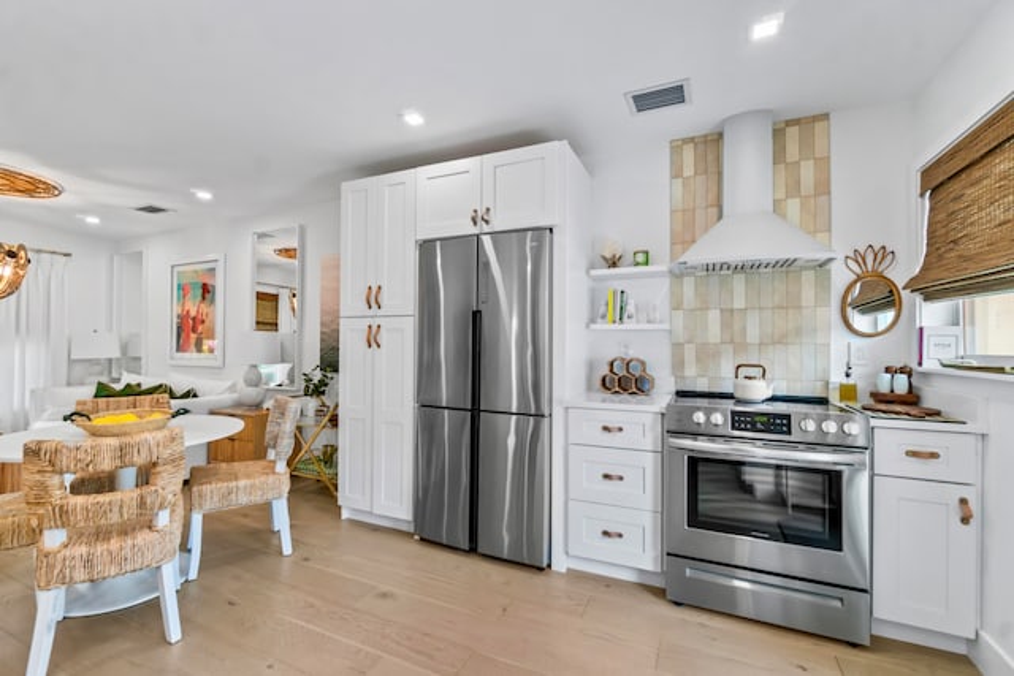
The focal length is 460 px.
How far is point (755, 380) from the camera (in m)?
2.469
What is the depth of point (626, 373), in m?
2.961
